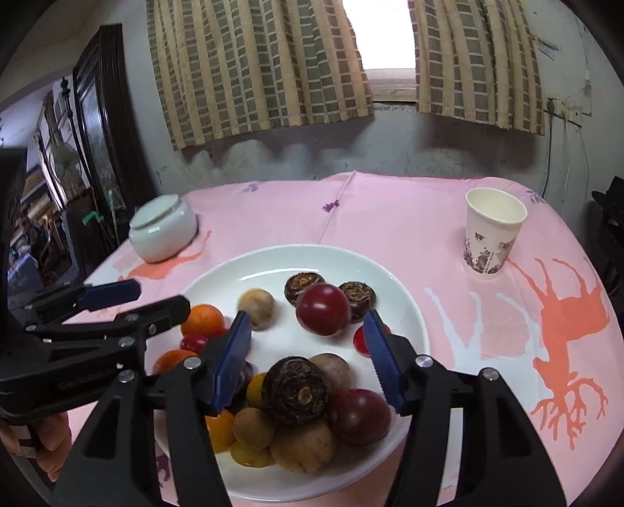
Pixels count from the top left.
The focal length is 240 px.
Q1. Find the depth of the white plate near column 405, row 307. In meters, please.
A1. 0.187 m

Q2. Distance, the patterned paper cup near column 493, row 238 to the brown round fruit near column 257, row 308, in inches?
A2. 9.3 in

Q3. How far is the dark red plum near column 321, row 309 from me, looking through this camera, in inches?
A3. 6.6 in

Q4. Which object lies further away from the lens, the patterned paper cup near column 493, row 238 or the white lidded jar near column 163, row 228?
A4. the white lidded jar

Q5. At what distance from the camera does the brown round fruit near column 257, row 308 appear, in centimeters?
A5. 21.4 cm

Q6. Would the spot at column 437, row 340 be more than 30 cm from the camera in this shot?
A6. no

